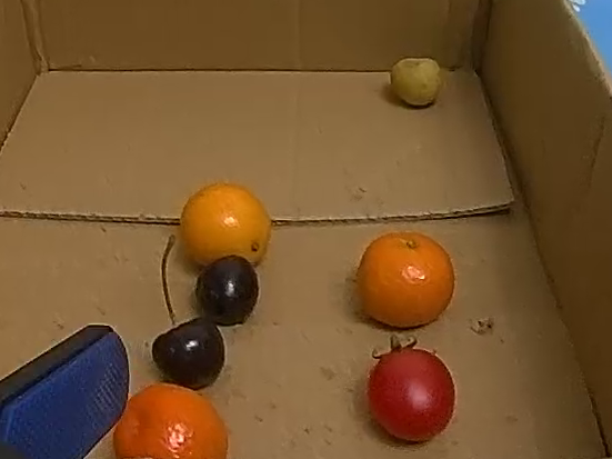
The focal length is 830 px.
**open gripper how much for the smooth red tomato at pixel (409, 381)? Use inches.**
1.2 inches.

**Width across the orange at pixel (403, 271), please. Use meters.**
0.039 meters.

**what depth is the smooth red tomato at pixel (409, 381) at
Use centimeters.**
27.8 centimeters.

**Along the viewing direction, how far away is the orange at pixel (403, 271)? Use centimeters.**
32.3 centimeters.

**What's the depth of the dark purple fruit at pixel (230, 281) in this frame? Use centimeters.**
32.5 centimeters.

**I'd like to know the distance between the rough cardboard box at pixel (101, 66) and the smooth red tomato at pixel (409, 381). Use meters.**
0.300 meters.

